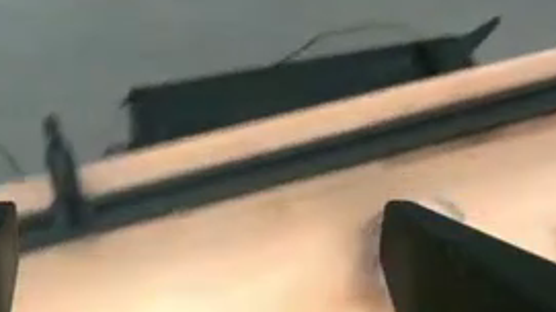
Question: camera to the surface at x=509, y=33 distance pls
Answer: 62.6in

Question: Depth to the surface at x=117, y=208, please.
Answer: 15.8in

Question: Can you estimate how far the surface at x=206, y=64 is from the surface at x=200, y=46?
Answer: 1.9in

Question: In this photo, does the surface at x=200, y=46 lie less than 35in from the point the shot was taken from? True or false?
Answer: false

Question: What's the length of the vector from the surface at x=450, y=226 to the surface at x=169, y=220?
Answer: 13.1in

Question: closer to camera: the surface at x=206, y=64 or the surface at x=450, y=226?
Answer: the surface at x=450, y=226

Question: So which is further, the surface at x=169, y=220 or the surface at x=191, y=130?
Answer: the surface at x=191, y=130

